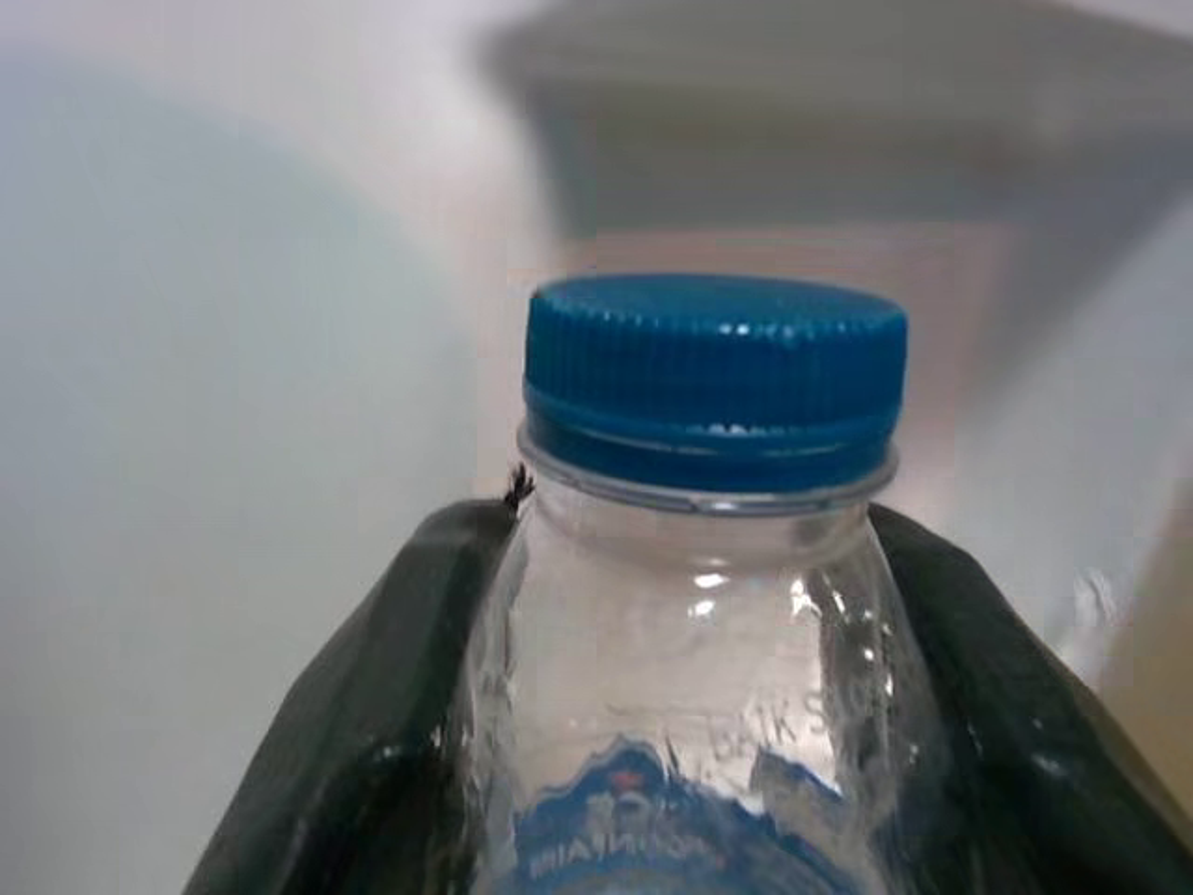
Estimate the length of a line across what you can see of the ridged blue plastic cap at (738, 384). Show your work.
Actual span: about 3.5 cm
Opposite edges: (523, 373), (903, 393)
Span in pixels = sqrt((903 - 523)^2 + (393 - 373)^2) = 381 px
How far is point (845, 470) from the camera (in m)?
0.068
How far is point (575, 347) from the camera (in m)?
0.063
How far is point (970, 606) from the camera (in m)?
0.069
